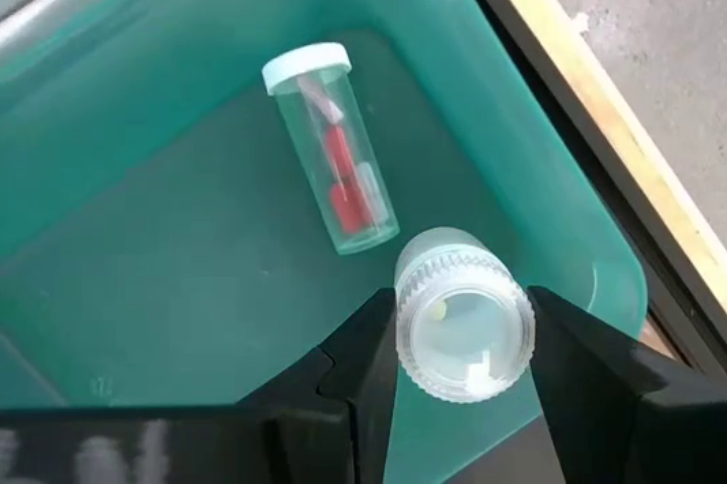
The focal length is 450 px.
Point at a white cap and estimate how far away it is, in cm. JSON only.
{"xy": [323, 55], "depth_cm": 12.8}
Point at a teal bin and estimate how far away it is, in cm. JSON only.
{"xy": [175, 280], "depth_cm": 15.3}
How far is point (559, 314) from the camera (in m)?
0.09
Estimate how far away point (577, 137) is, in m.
0.15
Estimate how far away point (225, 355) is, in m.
0.16
